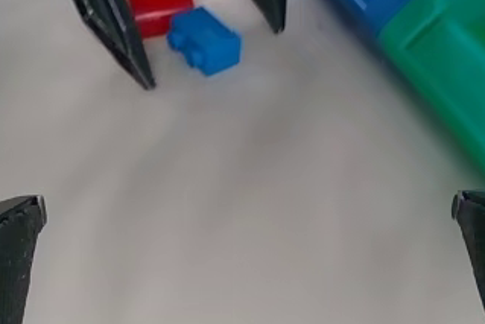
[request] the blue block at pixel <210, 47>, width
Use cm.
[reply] about 2.5 cm
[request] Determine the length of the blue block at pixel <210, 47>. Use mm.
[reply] about 36 mm
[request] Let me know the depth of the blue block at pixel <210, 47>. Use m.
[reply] about 0.272 m
